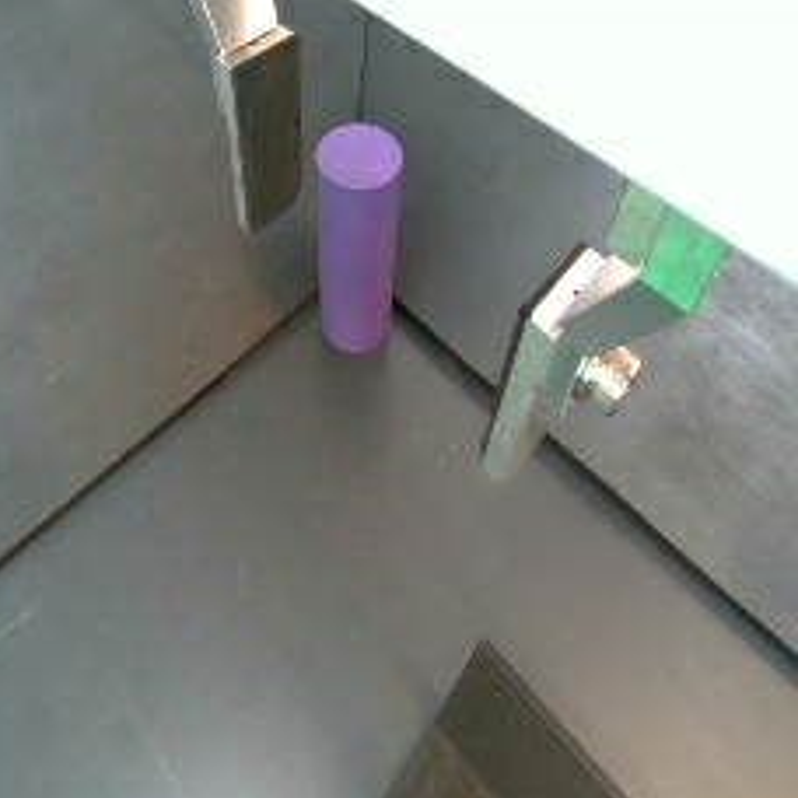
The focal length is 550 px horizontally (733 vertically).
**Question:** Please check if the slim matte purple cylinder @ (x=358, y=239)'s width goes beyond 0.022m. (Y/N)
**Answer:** Y

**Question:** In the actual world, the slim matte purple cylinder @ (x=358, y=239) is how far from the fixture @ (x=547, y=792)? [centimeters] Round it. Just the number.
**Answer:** 23

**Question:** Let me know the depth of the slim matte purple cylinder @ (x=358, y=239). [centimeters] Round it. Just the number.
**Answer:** 32

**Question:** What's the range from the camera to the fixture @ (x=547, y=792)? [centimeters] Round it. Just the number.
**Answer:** 23

